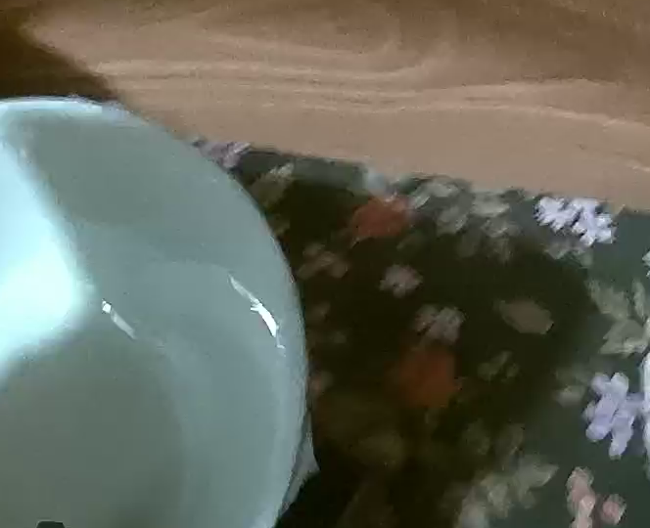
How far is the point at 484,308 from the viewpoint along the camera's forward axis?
0.188 m

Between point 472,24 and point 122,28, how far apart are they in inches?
5.03

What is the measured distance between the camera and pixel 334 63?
21.7 centimetres

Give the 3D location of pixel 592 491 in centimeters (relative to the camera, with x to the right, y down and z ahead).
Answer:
(7.7, 5.4, 14.6)

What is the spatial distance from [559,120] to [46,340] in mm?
197

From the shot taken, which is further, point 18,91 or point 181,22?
point 18,91

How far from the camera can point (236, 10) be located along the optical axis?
206 millimetres

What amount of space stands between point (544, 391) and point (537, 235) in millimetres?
67

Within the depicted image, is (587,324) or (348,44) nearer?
(587,324)

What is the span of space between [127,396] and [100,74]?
144mm

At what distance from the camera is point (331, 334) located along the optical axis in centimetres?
17.6

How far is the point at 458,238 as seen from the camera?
210 millimetres

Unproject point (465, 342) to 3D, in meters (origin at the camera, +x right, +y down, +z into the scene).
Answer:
(0.043, 0.021, 0.178)

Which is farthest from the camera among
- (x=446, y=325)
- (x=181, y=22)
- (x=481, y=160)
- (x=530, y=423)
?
(x=481, y=160)

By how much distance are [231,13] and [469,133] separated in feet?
0.316

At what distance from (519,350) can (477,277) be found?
30mm

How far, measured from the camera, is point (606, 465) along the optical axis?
0.151 m

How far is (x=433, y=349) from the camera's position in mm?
175

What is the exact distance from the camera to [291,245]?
0.200 meters

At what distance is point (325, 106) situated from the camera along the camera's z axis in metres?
0.228

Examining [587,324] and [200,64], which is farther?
[200,64]

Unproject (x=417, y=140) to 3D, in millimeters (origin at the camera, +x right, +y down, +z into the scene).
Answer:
(37, -48, 231)

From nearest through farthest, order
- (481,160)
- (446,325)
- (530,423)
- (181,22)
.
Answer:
(530,423) → (446,325) → (181,22) → (481,160)
